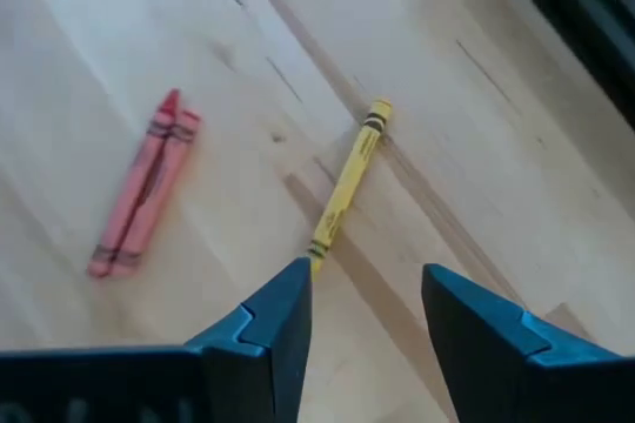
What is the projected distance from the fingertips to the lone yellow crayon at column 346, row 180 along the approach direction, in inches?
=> 2.7 inches
